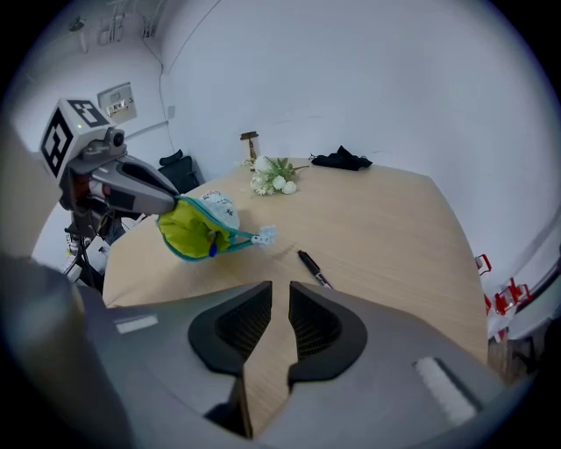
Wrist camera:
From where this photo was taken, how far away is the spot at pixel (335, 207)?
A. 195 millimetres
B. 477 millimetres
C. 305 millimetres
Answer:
C.
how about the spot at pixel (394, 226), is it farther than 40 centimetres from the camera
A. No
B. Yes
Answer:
A.
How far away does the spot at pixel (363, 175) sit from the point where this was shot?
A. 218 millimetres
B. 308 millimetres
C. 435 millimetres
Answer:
C.
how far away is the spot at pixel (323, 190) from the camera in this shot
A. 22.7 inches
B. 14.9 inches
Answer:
B.
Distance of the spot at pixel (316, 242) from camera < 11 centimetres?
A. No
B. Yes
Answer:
A.
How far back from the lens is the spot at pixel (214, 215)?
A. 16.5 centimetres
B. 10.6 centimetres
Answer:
A.
